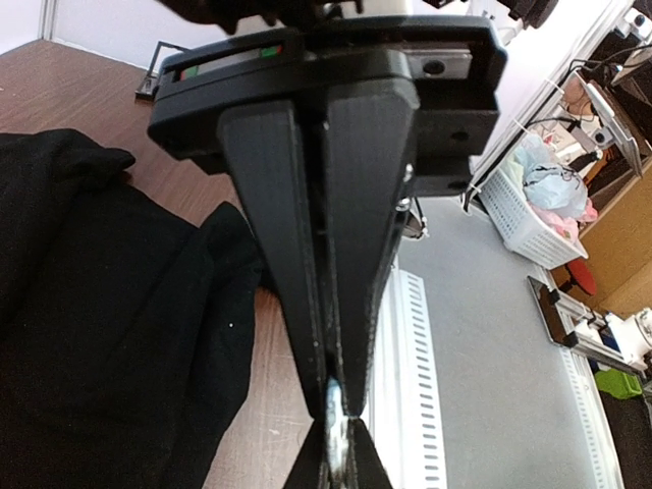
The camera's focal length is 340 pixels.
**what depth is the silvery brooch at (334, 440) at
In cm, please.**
Roughly 7.3 centimeters

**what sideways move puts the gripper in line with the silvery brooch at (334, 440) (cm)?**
0.1 centimeters left

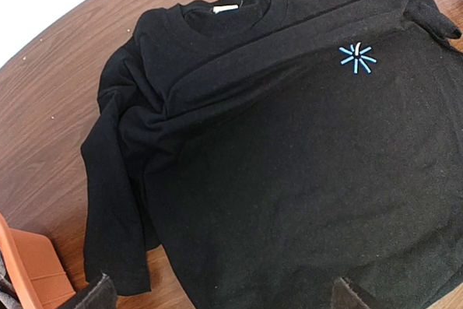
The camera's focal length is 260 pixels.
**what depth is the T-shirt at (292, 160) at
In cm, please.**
Roughly 25.7 centimeters

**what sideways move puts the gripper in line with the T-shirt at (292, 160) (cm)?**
6.9 centimeters right

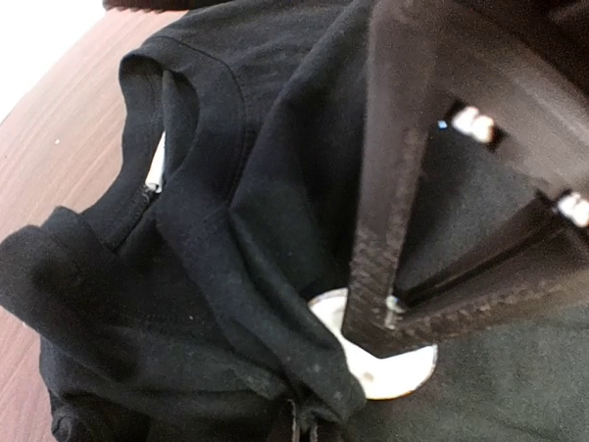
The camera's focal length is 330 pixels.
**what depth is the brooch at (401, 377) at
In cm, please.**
Roughly 8.9 centimeters

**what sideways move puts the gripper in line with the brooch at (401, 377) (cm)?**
2.8 centimeters right

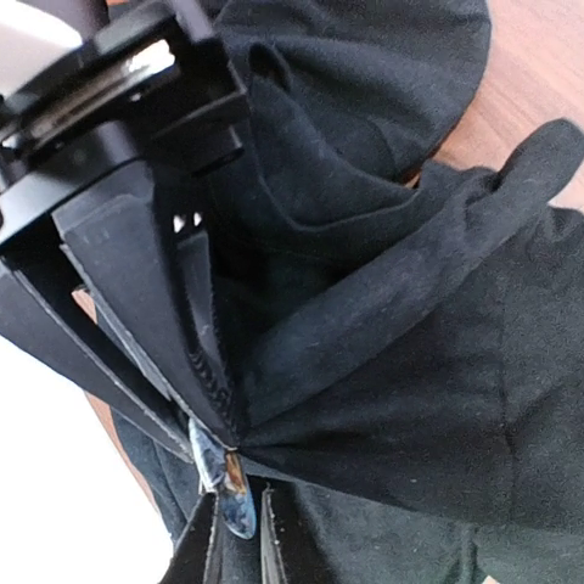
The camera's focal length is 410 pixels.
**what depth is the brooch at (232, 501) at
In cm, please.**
Roughly 9.8 centimeters

